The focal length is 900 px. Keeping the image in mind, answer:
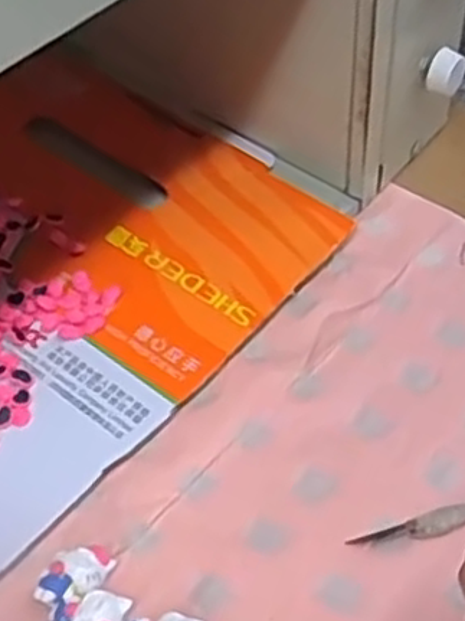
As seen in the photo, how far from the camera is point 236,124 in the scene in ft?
1.930

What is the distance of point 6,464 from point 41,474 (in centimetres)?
1.8

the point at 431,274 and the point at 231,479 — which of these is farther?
the point at 431,274

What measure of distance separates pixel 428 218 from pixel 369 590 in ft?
0.802

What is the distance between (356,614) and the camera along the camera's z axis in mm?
398

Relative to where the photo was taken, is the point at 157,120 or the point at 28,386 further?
the point at 157,120

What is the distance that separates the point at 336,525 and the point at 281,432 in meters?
0.057

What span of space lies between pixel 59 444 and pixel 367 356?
0.169 m

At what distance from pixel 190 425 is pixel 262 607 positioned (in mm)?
103

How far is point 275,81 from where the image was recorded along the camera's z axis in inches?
21.76

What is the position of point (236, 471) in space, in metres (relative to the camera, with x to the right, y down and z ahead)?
(0.002, 0.080, 0.443)

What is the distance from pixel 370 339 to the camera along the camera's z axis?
49.4 centimetres

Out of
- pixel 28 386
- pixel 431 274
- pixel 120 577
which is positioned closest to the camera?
pixel 120 577

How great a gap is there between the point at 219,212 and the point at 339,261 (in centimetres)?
7.7

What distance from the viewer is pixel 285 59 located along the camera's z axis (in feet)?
1.760

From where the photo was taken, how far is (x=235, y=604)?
40.1 centimetres

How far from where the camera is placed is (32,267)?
0.523 m

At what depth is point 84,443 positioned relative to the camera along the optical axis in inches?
17.53

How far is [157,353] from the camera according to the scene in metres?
0.477

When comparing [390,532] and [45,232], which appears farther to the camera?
[45,232]

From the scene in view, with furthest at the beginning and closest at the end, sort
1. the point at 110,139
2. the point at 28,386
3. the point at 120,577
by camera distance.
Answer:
1. the point at 110,139
2. the point at 28,386
3. the point at 120,577

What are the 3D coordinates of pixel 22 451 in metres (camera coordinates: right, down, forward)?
(-0.102, 0.069, 0.443)

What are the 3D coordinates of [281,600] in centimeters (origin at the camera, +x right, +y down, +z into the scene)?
(2.2, 13.3, 40.3)
